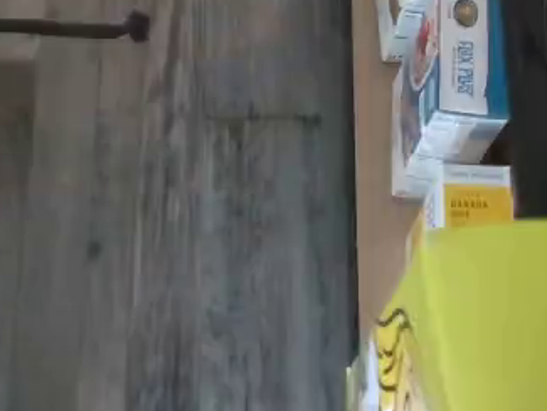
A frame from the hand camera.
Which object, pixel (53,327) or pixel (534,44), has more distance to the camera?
Pixel (53,327)

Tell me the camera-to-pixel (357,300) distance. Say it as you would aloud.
One thousand fifty-four millimetres

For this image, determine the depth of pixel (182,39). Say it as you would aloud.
One thousand one hundred eighty-two millimetres

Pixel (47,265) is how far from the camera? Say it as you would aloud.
One thousand seventy-seven millimetres

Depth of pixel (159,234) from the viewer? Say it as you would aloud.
One thousand ninety-one millimetres

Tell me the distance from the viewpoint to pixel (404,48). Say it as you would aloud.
One thousand forty-four millimetres

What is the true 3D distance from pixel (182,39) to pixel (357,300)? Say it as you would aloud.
Three hundred seventy-two millimetres

